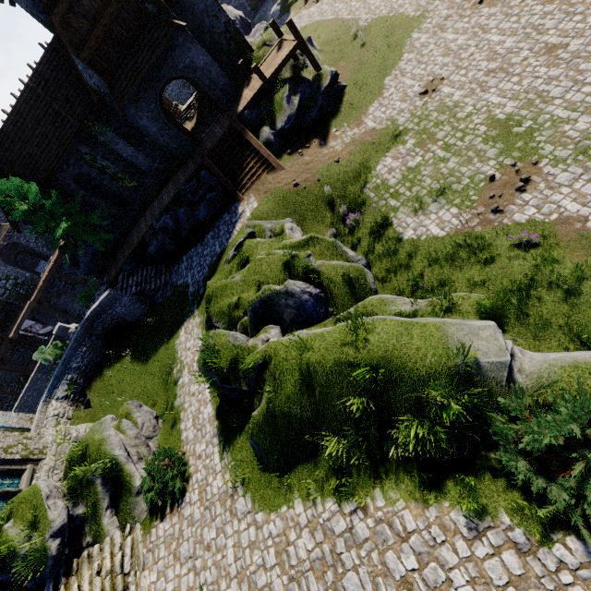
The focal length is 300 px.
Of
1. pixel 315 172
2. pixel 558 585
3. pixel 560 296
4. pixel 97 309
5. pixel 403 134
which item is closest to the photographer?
pixel 558 585

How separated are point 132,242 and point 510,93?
23617 millimetres

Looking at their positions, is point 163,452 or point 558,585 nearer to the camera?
point 558,585

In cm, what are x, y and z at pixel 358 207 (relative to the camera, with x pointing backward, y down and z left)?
(-1470, -439, -315)

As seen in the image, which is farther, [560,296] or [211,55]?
[211,55]

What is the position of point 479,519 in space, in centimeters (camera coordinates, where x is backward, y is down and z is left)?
(-561, 425, -349)

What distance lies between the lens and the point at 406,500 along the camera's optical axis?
252 inches

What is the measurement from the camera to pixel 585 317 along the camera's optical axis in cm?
747

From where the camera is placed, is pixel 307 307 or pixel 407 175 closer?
pixel 307 307

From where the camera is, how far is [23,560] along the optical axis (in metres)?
10.0

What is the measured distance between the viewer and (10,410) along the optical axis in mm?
33625

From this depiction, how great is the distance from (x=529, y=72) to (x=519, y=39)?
2.33 metres

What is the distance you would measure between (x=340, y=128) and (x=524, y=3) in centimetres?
938

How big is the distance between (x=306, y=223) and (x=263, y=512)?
41.1 ft

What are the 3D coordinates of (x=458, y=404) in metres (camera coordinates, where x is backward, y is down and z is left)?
(-6.25, 2.29, -3.45)

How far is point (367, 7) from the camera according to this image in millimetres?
22500

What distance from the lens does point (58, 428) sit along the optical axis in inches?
677

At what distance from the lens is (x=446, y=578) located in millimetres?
5445

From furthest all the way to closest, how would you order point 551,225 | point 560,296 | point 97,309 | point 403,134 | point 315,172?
point 97,309 → point 315,172 → point 403,134 → point 551,225 → point 560,296

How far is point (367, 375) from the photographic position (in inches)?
270

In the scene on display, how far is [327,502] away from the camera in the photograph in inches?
284

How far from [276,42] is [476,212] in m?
18.4

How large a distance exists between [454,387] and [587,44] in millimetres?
13878
